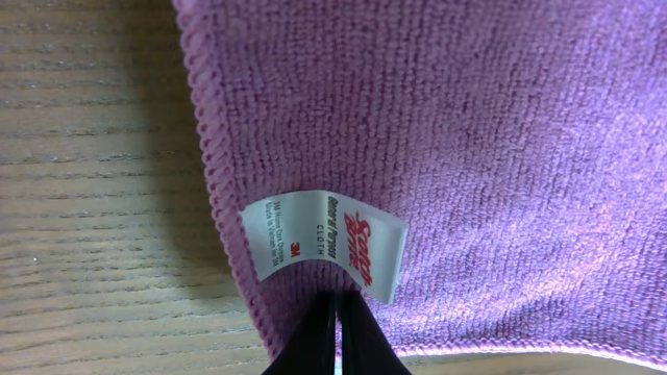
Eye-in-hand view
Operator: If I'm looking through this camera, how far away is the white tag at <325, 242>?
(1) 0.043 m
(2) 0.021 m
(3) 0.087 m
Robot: 3
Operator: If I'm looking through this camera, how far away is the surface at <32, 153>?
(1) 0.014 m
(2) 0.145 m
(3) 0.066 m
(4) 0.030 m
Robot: 3
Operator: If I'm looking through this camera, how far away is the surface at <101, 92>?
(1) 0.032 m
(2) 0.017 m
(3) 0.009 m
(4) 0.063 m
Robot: 4
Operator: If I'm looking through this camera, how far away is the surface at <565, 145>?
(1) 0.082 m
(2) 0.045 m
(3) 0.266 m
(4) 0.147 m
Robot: 1
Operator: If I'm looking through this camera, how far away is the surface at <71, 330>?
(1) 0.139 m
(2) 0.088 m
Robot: 2
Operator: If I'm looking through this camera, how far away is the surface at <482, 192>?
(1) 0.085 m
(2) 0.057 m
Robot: 1
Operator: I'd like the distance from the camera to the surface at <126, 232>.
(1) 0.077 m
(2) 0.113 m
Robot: 1
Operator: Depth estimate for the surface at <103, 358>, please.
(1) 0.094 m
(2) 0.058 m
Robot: 1
